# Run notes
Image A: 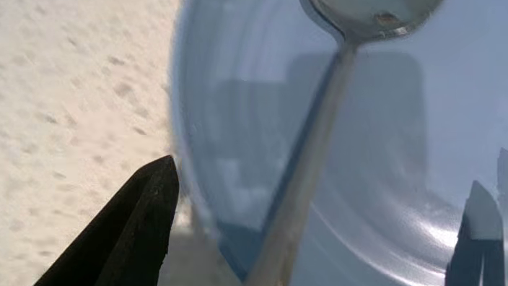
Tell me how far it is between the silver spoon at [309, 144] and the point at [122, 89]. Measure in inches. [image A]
approximately 2.6 in
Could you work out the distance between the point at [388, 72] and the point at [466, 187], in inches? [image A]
approximately 1.8 in
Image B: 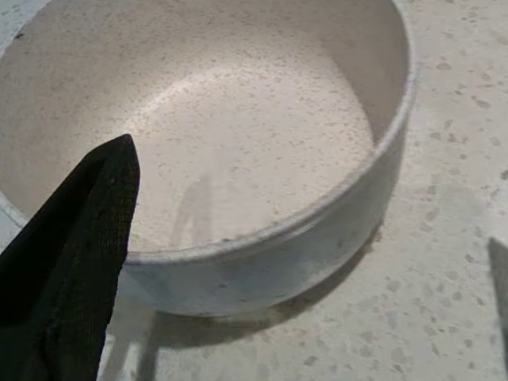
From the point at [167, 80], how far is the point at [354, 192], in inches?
approximately 4.7 in
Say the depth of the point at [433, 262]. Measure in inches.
approximately 6.7 in
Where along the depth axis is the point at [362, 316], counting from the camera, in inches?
approximately 6.5 in
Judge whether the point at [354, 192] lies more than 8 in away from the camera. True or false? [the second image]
false
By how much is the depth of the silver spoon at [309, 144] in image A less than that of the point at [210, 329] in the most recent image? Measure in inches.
1.2 in
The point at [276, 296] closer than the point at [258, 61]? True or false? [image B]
true
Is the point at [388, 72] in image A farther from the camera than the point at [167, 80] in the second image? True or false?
false
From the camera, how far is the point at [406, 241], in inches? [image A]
approximately 5.3 in
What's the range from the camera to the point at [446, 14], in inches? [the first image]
approximately 6.2 in
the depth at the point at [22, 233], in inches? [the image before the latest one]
approximately 6.0 in
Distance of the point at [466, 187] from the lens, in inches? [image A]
approximately 5.4 in
